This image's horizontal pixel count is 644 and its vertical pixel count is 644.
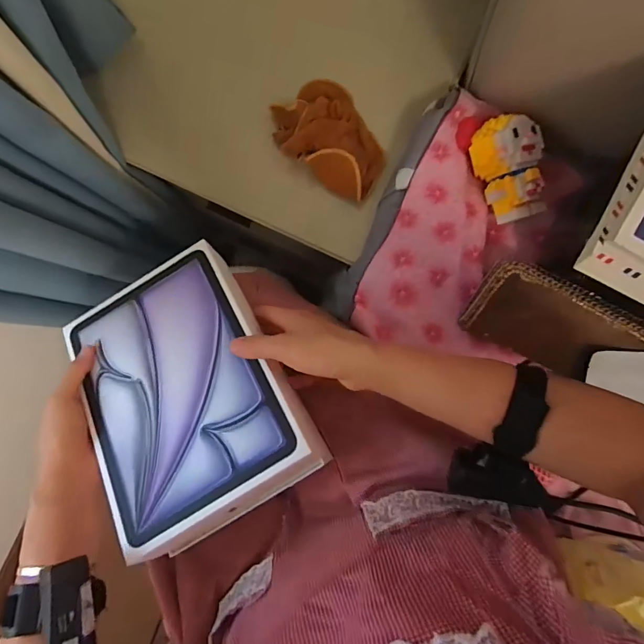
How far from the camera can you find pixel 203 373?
41.3cm

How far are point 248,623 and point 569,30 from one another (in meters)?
0.730

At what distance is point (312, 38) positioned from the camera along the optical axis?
66.1cm

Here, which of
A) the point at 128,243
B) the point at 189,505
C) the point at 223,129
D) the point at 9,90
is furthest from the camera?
the point at 223,129

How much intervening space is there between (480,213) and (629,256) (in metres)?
0.208

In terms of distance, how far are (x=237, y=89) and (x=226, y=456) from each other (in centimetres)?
60.6

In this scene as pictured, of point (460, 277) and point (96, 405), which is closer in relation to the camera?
point (96, 405)

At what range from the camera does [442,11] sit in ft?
1.943

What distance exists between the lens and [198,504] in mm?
365

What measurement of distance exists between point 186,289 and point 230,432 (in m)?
0.162

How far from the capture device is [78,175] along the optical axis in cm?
49.6

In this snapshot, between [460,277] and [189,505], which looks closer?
[189,505]

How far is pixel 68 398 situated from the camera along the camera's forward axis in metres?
0.413

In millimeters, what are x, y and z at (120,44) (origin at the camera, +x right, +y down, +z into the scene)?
(-265, -364, 547)

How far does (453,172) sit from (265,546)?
0.455 meters

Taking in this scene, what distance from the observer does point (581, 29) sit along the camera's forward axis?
490 mm

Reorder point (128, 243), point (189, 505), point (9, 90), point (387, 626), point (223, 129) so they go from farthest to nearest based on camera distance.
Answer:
1. point (223, 129)
2. point (128, 243)
3. point (9, 90)
4. point (189, 505)
5. point (387, 626)

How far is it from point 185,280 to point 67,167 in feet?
0.659

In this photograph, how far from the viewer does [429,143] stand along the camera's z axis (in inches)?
18.45

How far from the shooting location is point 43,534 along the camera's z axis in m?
0.371

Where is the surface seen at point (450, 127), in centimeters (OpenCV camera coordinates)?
(14.6, -22.1, 47.3)

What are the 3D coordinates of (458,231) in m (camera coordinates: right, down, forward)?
(0.156, -0.104, 0.476)

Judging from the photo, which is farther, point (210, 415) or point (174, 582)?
point (174, 582)
